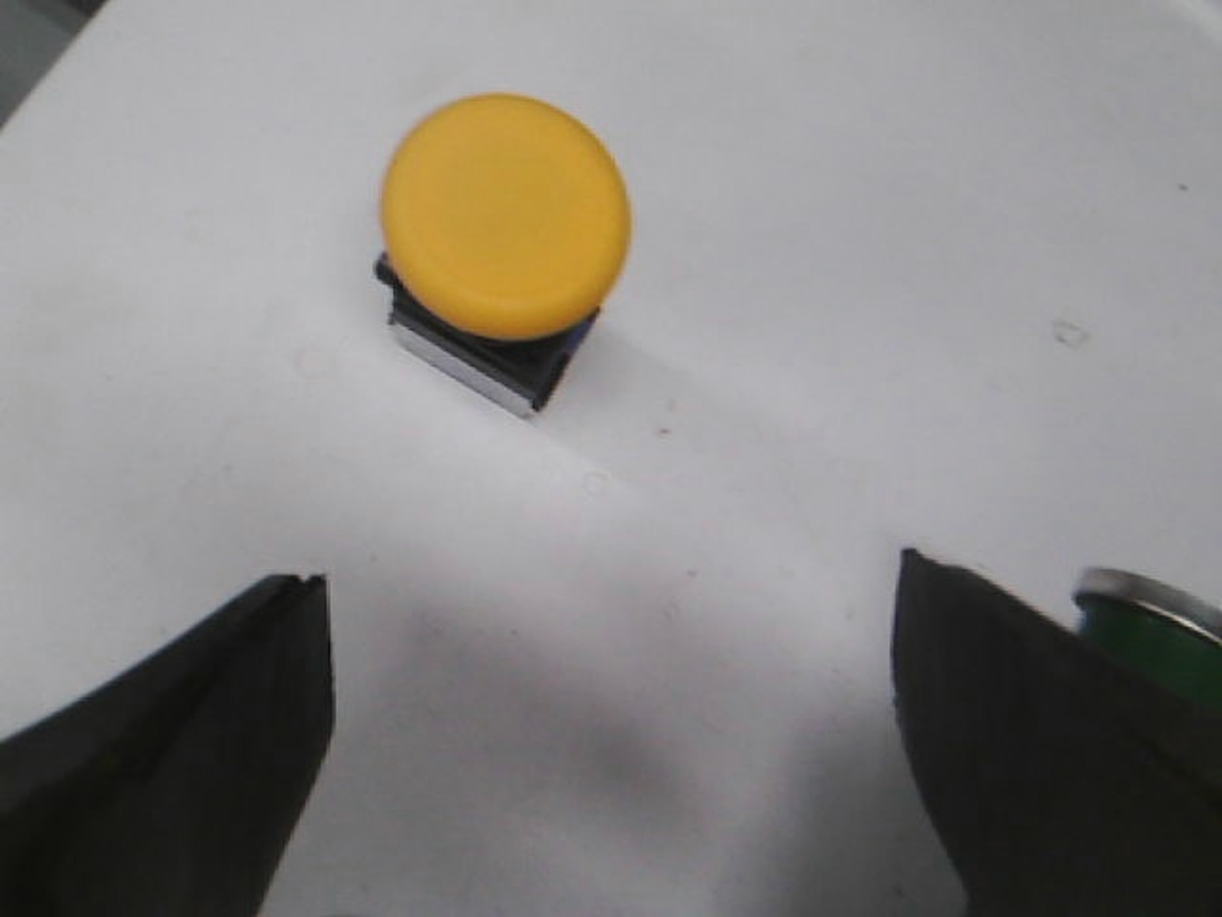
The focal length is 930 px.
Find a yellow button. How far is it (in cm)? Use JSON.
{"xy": [506, 220], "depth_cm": 14.3}
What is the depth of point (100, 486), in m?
0.197
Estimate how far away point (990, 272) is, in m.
0.240
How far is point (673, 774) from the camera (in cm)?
20.5
